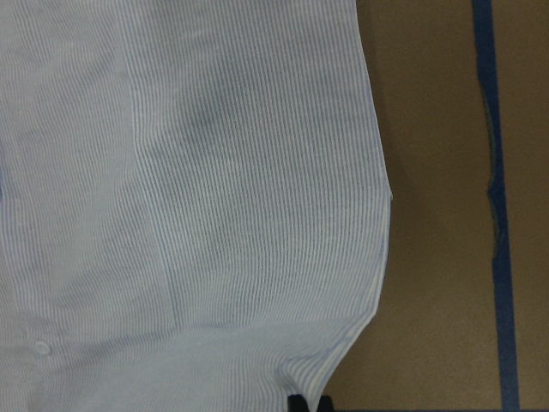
Judging by eye, the point at (364, 317) is 9 inches from the camera.
Looking through the camera, the point at (42, 276) is about 11 inches away.
The vector from the point at (42, 276) to the point at (373, 179) has a length of 10 inches.
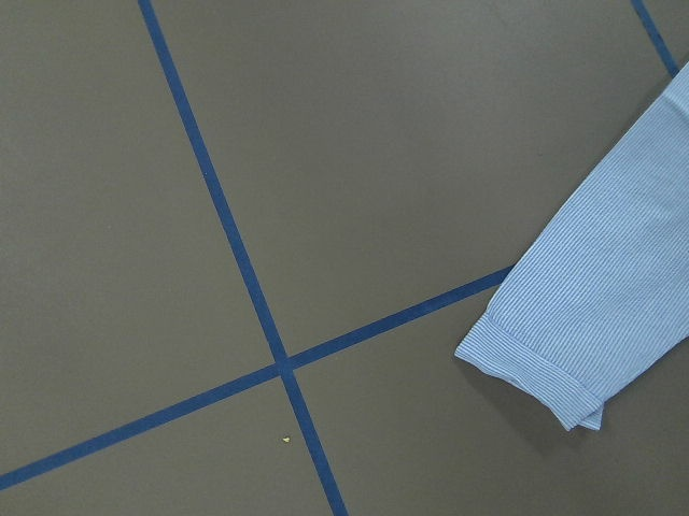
Judging by eye, the point at (379, 198) is 16 inches from the camera.
Looking through the camera, the point at (605, 475) is about 15 inches away.
The vector from the point at (206, 329) to the point at (659, 195) has a length of 15 inches.
